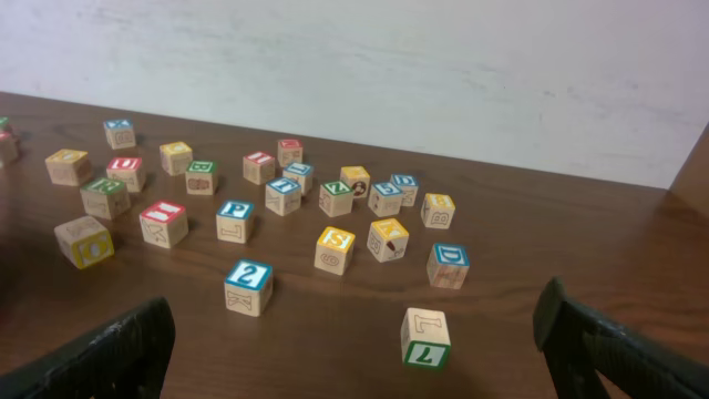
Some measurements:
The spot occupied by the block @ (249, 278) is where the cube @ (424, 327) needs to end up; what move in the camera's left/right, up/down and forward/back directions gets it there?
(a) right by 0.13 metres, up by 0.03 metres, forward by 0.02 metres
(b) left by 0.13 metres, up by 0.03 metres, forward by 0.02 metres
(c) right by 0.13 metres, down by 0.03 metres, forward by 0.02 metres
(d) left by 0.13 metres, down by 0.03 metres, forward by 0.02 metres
b

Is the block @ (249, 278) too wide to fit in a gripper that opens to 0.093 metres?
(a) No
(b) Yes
a

